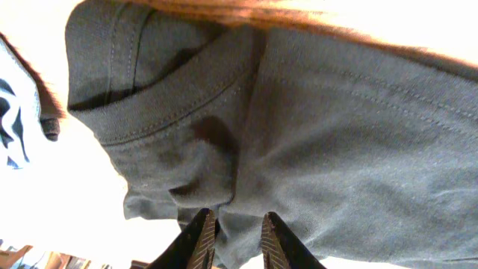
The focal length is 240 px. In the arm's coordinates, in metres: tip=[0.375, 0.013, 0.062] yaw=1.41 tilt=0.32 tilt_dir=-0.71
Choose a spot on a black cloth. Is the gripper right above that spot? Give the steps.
Black cloth: pixel (251, 122)
Going straight down, the gripper lands at: (255, 131)
Offset right in the picture ≈ -0.003 m
Offset up in the picture ≈ 0.005 m
Picture right, in the arm's axes = (cos(yaw), sin(yaw)) = (cos(1.41), sin(1.41)) = (0.160, 0.987)
Picture up, in the arm's axes = (-sin(yaw), cos(yaw)) = (-0.987, 0.160)
Move = offset right * picture right + offset up * picture up = -0.003 * (0.160, 0.987) + 0.005 * (-0.987, 0.160) = (-0.005, -0.002) m
Goal = tip + move = (0.375, 0.013) + (-0.005, -0.002) = (0.370, 0.011) m
Distance to move = sqrt((-0.005)^2 + (-0.002)^2) = 0.005 m
Lined up (within 0.02 m)? 0.005 < 0.02, so yes
